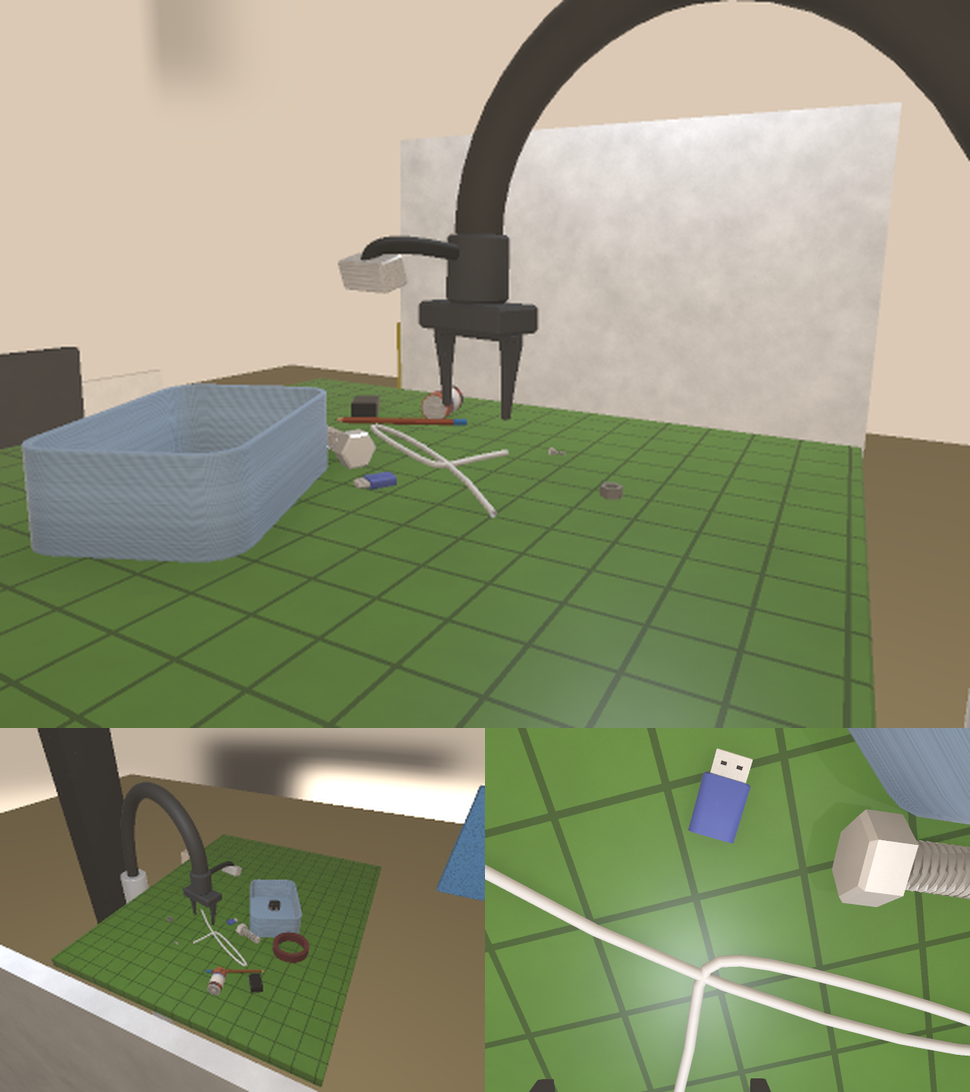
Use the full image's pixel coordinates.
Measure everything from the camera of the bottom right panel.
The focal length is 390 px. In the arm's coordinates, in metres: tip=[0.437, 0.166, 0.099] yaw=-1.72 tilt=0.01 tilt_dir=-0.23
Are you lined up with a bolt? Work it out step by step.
Bolt: at (936, 869)
Where the gripper would land: (663, 1004)
Gap right in the image ≈ 0.101 m
Gap up in the image ≈ 0.071 m
Image right, in the arm's axes = (cos(yaw), sin(yaw)) = (cos(-1.72), sin(-1.72)) = (-0.149, -0.989)
Image up, in the arm's axes = (-sin(yaw), cos(yaw)) = (0.989, -0.149)
Move = gap right × image right + gap up × image up = 0.101 × (-0.149, -0.989) + 0.071 × (0.989, -0.149) = (0.055, -0.110) m
Goal = tip + move = (0.437, 0.166) + (0.055, -0.110) = (0.492, 0.056) m
Length of the move = √(0.055² + (-0.110)²) = 0.123 m
Lined up (within 0.02 m)? 0.123 ≥ 0.02, so no
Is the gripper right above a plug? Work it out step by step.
Plug: at (721, 797)
Where the gripper would land: (663, 1004)
Gap right in the image ≈ 0.023 m
Gap up in the image ≈ 0.095 m
Image right, in the arm's axes = (cos(yaw), sin(yaw)) = (cos(-1.72), sin(-1.72)) = (-0.149, -0.989)
Image up, in the arm's axes = (-sin(yaw), cos(yaw)) = (0.989, -0.149)
Move = gap right × image right + gap up × image up = 0.023 × (-0.149, -0.989) + 0.095 × (0.989, -0.149) = (0.091, -0.037) m
Goal = tip + move = (0.437, 0.166) + (0.091, -0.037) = (0.528, 0.129) m
Length of the move = √(0.091² + (-0.037)²) = 0.098 m
Lined up (within 0.02 m)? 0.098 ≥ 0.02, so no
